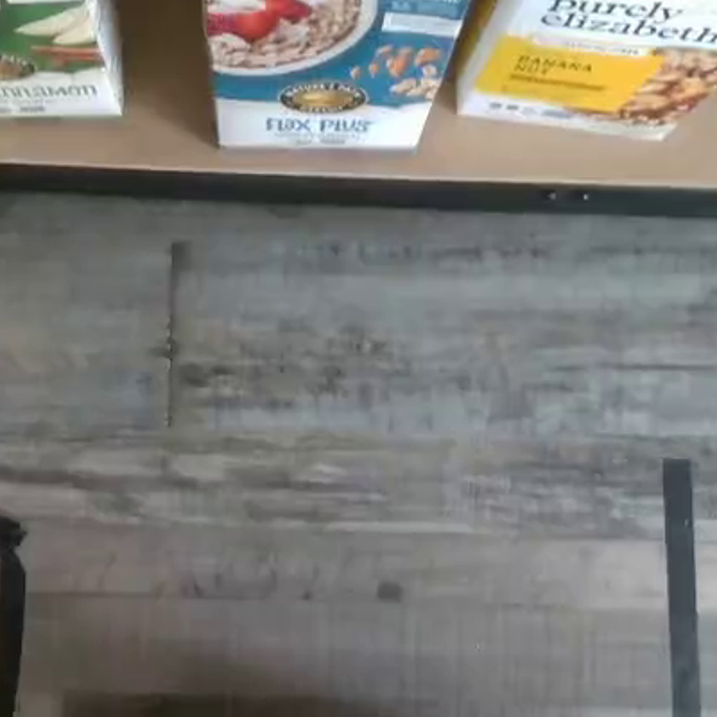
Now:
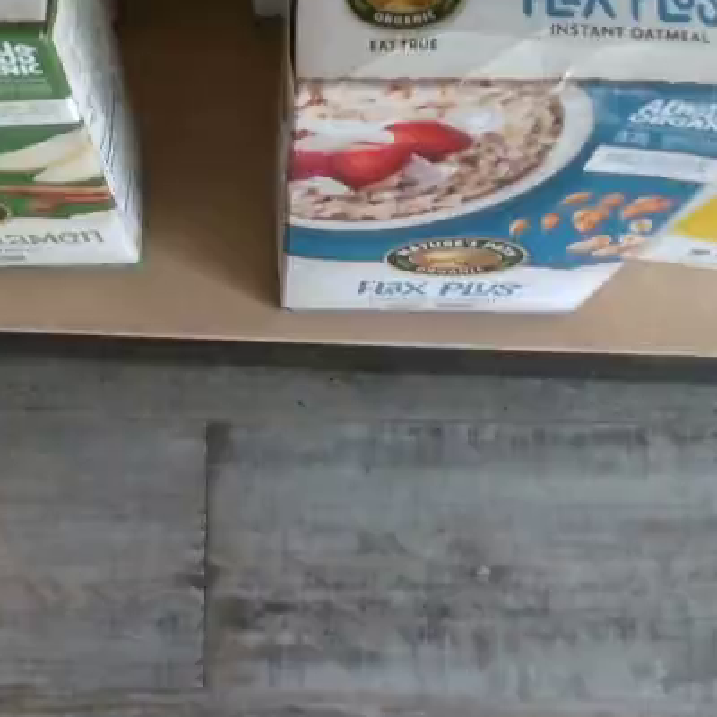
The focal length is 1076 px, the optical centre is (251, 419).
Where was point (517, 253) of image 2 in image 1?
[361, 94]
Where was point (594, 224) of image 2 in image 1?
[401, 70]
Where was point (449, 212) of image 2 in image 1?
[310, 61]
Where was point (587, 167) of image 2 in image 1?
[383, 27]
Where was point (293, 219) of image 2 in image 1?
[215, 67]
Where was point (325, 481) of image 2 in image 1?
[255, 283]
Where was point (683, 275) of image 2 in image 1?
[491, 124]
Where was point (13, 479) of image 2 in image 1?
[34, 282]
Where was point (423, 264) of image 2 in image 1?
[304, 103]
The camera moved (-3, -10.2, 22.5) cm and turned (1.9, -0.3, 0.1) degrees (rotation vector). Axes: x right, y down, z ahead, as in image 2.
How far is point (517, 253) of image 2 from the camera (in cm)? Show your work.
Same point in image 1: (361, 94)
Lens distortion: small
Corrected for the turn = (361, 94) rotated by (-1.9, 0.3, -0.1) degrees = (365, 132)
Parallax in x = 365 - 517 = -152 px
Pixels from centre = 365 - 251 = 114 px
Depth = (focal length * move right - pixels from centre * move ahead) / parallax = (1076 * (-3) - 114 * 22.5) / (-152) = (-3228 - 2565) / (-152) = -5793 / (-152) = 38.1 cm
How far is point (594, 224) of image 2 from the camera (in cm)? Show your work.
Same point in image 1: (401, 70)
Lens distortion: small
Corrected for the turn = (401, 70) rotated by (-1.9, 0.3, -0.1) degrees = (405, 109)
Parallax in x = 405 - 594 = -189 px
Pixels from centre = 405 - 251 = 154 px
Depth = (focal length * move right - pixels from centre * move ahead) / parallax = (1076 * (-3) - 154 * 22.5) / (-189) = (-3228 - 3465) / (-189) = -6693 / (-189) = 35.4 cm
